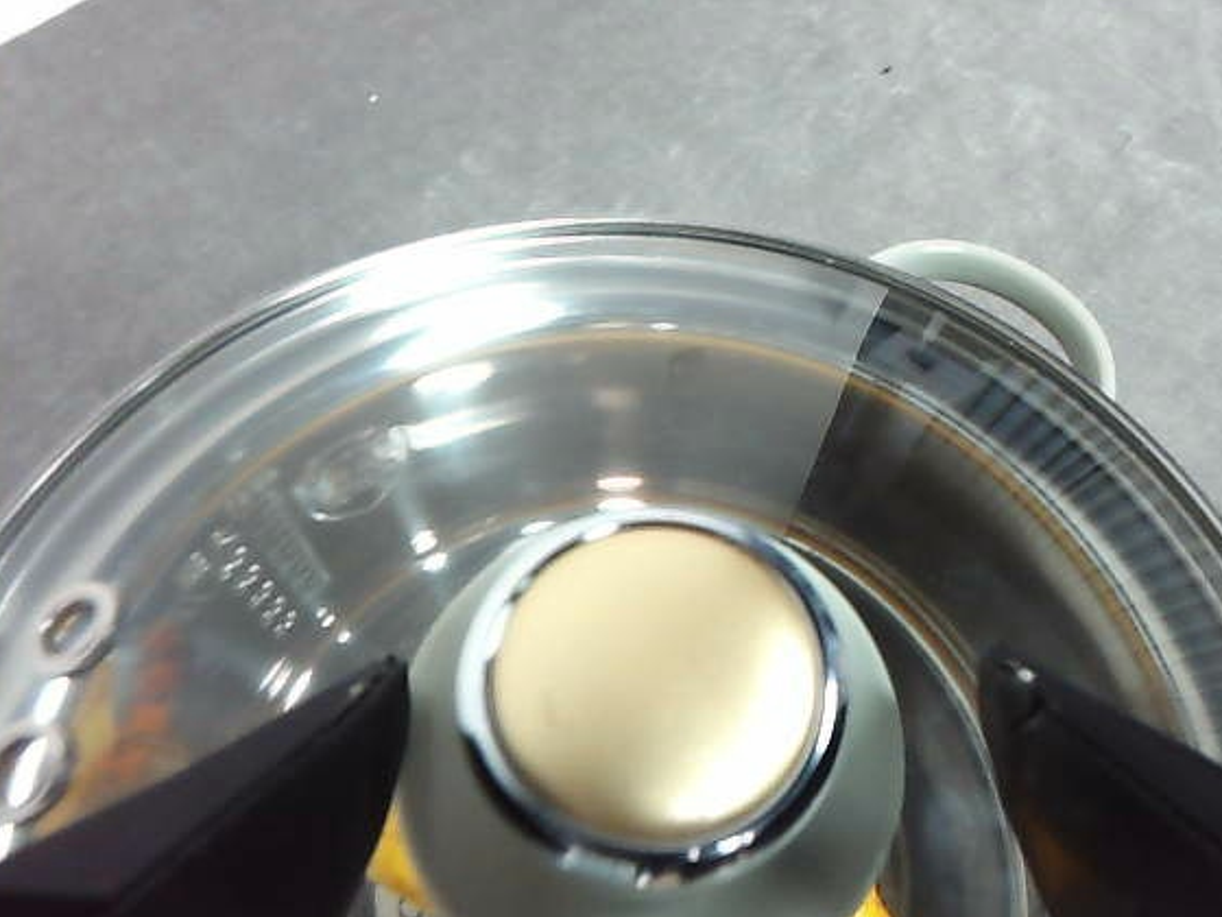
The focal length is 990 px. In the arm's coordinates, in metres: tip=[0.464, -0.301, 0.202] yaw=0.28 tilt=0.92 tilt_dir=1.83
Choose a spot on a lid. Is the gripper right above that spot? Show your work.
Lid: pixel (269, 525)
Spot straight below the gripper: (693, 684)
Offset right in the picture ≈ -0.086 m
Offset up in the picture ≈ 0.055 m
Picture right, in the arm's axes = (cos(yaw), sin(yaw)) = (cos(0.28), sin(0.28)) = (0.961, 0.276)
Picture up, in the arm's axes = (-sin(yaw), cos(yaw)) = (-0.276, 0.961)
Move = offset right × picture right + offset up × picture up = -0.086 × (0.961, 0.276) + 0.055 × (-0.276, 0.961) = (-0.098, 0.029) m
New position = tip + move = (0.464, -0.301) + (-0.098, 0.029) = (0.366, -0.272) m
Length of the move = √((-0.098)² + 0.029²) = 0.102 m
Lined up (within 0.02 m)? 0.102 ≥ 0.02, so no
